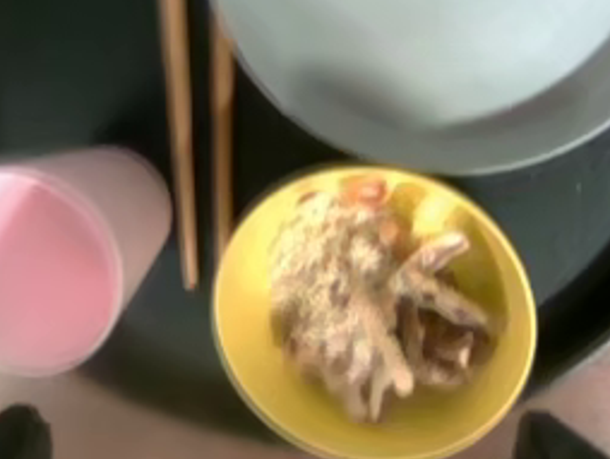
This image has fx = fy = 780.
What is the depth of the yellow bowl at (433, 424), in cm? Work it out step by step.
Actual span ≈ 12.2 cm
Opposite edges: (214, 317), (534, 317)
Apparent span = 534 - 214 = 320 px
Distance from the camera = focal length * actual span / apparent span = 780 * 12.2 / 320 = 29.7 cm
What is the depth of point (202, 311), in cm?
35.9
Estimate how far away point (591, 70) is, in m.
0.295
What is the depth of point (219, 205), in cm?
33.9
